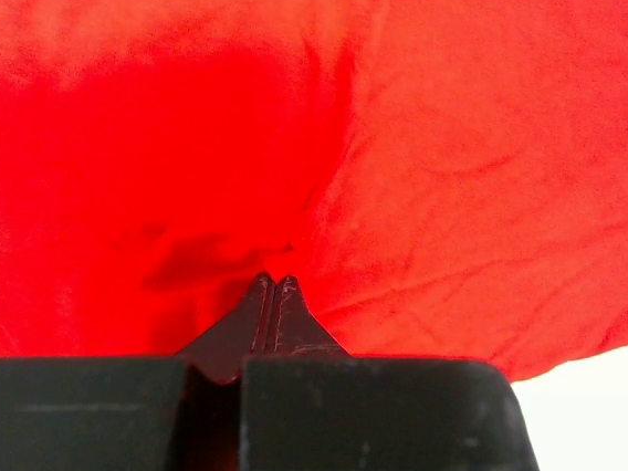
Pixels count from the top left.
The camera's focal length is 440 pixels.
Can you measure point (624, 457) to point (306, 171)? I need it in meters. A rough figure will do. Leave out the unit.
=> 0.35
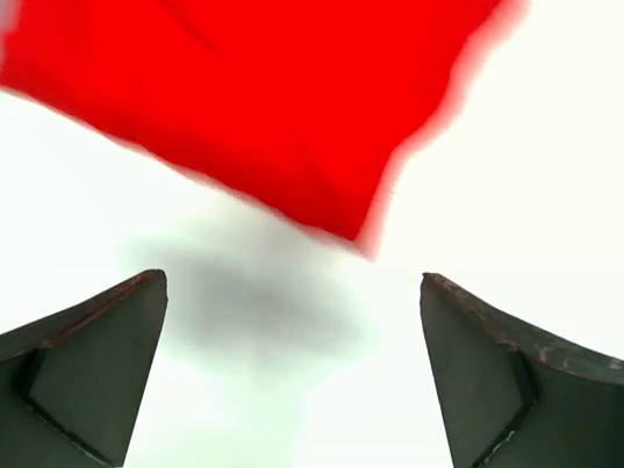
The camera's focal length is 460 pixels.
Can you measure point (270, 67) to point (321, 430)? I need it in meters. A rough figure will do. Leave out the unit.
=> 0.23
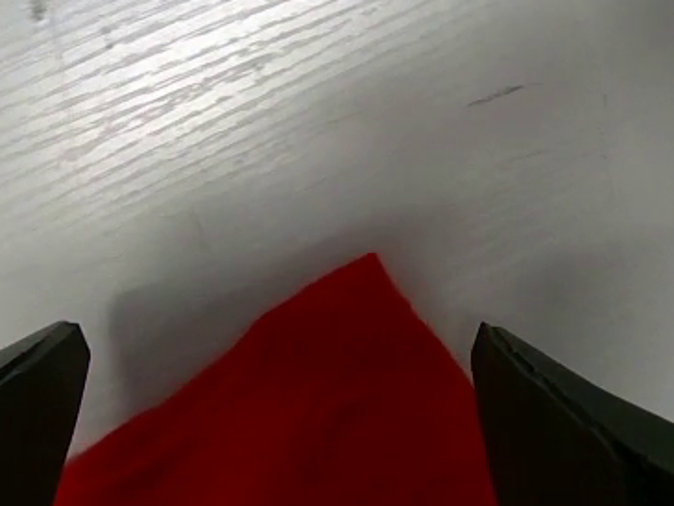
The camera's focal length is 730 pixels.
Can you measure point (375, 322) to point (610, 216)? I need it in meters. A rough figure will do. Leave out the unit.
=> 0.06
